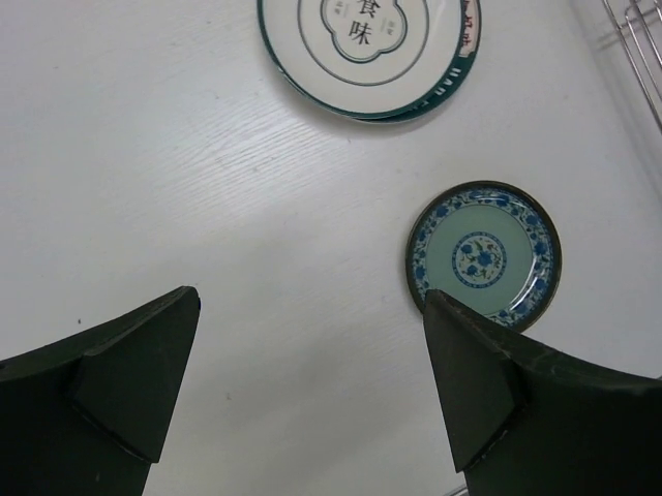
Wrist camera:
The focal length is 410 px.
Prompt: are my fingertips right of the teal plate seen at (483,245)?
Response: No.

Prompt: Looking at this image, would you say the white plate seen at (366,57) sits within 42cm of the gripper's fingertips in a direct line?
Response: Yes.

